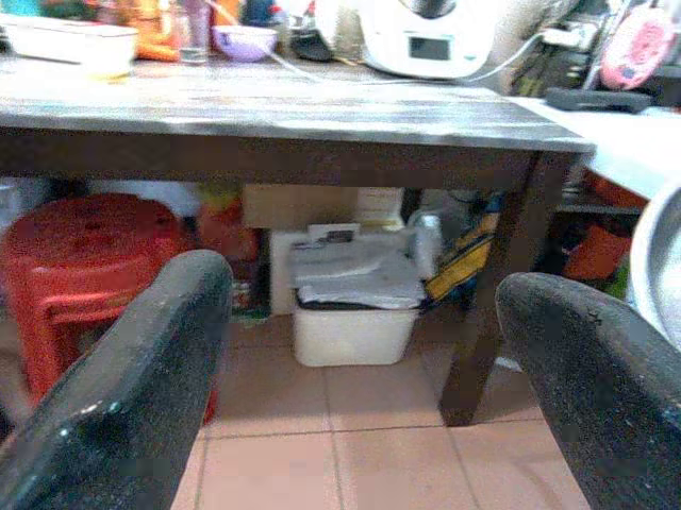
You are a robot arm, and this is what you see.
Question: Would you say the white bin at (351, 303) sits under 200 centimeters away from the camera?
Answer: yes

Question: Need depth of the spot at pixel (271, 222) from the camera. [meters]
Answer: 1.122 meters

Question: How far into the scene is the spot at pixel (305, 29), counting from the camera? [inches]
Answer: 40.7 inches

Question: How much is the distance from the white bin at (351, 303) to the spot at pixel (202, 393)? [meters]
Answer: 0.946 meters

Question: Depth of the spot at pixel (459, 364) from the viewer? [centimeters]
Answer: 94.1 centimeters

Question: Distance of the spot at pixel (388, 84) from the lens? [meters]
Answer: 0.862 meters

